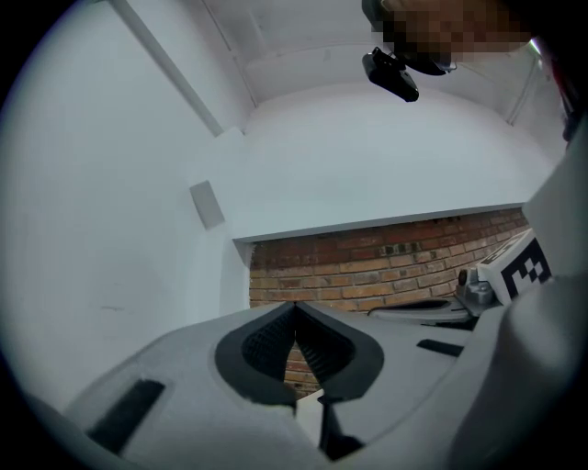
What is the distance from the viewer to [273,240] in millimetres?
773

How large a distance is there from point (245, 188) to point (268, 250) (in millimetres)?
379

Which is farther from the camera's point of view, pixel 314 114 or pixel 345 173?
pixel 314 114

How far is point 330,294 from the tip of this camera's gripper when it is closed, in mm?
556

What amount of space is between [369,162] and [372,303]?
2.214 feet

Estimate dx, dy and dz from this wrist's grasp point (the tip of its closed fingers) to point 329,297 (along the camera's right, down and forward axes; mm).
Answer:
(154, 245, 476)

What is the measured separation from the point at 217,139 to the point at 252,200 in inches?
20.40

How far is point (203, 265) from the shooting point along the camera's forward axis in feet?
1.94

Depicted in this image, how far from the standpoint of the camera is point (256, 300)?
26.49 inches

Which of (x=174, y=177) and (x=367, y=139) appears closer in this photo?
(x=174, y=177)

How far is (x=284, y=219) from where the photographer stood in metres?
0.62

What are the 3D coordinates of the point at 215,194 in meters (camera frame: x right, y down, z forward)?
(-0.366, -0.181, 0.584)

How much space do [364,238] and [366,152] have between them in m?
0.45

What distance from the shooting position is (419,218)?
1.623ft

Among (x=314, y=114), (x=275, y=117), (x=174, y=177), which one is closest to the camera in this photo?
(x=174, y=177)

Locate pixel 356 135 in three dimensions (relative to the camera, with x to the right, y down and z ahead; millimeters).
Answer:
(379, -586, 688)

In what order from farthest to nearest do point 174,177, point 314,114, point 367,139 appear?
point 314,114 → point 367,139 → point 174,177

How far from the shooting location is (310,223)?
0.58 metres

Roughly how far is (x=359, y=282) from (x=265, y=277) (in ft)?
1.54

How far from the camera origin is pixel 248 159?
854 millimetres

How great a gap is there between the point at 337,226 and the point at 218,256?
21.65 inches

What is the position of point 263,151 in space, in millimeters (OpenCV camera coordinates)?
(-207, -555, 846)

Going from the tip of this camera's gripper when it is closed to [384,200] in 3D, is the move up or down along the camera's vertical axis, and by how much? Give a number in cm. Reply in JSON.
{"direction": "up", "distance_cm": 19.1}

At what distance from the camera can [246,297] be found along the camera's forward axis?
677mm

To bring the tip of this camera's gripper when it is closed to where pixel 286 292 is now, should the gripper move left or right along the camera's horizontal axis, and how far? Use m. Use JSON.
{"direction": "left", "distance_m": 0.045}

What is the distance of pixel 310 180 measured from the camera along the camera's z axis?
655mm
